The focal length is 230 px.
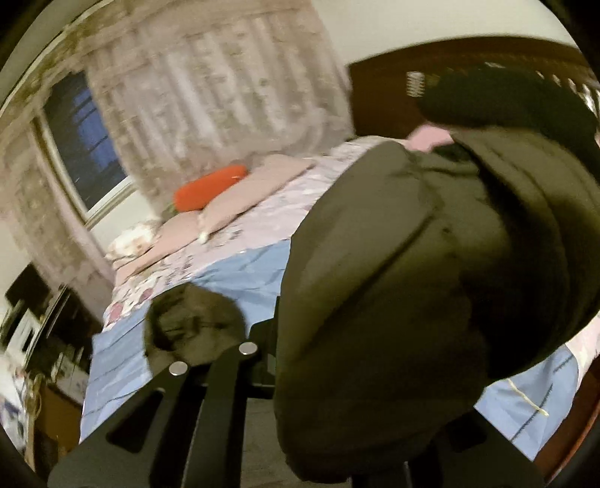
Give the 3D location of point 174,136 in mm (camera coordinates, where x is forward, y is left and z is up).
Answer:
(1201, 778, 682)

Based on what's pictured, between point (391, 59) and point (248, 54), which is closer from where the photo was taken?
point (391, 59)

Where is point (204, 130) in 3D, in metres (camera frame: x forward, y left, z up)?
(1.266, 0.592, 0.726)

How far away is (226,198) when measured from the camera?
47.18 inches

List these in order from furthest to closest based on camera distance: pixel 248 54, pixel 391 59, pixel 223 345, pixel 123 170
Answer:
pixel 123 170
pixel 248 54
pixel 391 59
pixel 223 345

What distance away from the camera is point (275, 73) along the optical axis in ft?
4.061

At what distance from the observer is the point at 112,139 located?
101.2 centimetres

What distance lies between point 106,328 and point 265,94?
166.0 centimetres

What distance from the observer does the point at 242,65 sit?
114.3 centimetres

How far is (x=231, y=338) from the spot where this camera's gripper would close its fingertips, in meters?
0.409

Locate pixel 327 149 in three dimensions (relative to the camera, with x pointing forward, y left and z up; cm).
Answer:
(150.5, -21.6, 66.0)

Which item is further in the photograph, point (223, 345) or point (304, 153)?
point (304, 153)

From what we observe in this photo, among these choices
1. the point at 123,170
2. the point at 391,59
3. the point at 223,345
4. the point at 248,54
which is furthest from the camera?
the point at 123,170

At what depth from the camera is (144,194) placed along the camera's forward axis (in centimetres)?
127.0

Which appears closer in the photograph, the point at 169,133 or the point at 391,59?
the point at 391,59

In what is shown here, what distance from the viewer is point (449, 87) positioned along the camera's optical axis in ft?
1.412

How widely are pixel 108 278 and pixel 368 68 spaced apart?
2439mm

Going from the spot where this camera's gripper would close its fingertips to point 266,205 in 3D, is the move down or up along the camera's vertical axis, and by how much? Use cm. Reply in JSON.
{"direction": "up", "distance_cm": 22.8}

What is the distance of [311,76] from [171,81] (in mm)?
954

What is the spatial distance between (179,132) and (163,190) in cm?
39.6

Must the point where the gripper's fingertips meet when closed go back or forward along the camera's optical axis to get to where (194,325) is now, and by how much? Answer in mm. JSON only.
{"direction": "forward", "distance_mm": 329}

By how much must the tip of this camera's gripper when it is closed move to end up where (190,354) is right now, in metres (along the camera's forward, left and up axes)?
(0.293, 0.232, -0.201)

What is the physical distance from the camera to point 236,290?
2.195ft

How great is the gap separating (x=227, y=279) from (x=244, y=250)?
0.153m

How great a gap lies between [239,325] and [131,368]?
1.510ft

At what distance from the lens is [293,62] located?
123.3 cm

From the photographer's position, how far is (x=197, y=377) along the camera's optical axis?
6.5 centimetres
